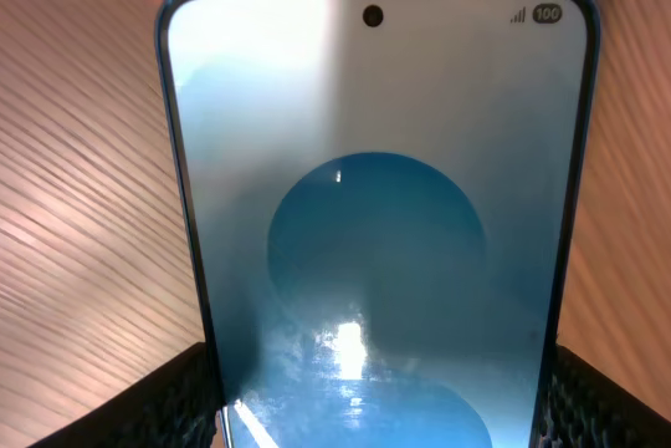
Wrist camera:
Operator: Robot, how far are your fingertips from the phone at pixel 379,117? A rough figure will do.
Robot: 6 centimetres
